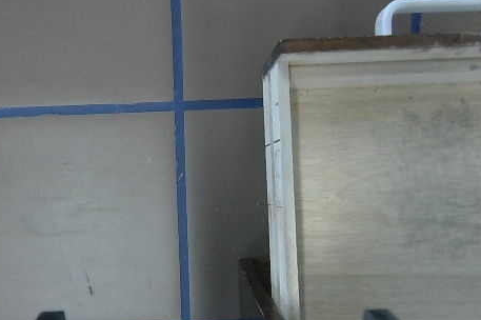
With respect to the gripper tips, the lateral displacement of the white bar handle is 7.4 in to the right.
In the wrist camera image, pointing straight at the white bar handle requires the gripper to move up.
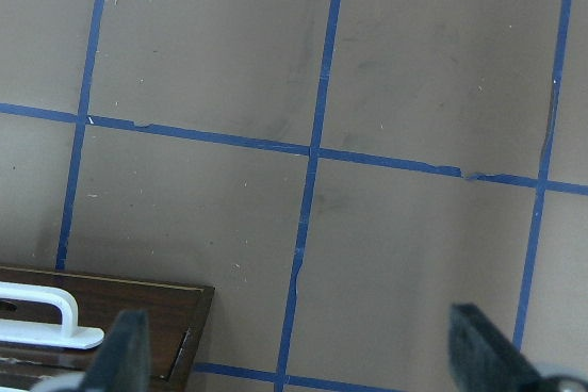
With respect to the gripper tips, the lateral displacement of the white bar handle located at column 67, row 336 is 5.8 in to the left.
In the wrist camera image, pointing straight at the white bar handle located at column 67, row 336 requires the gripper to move down.
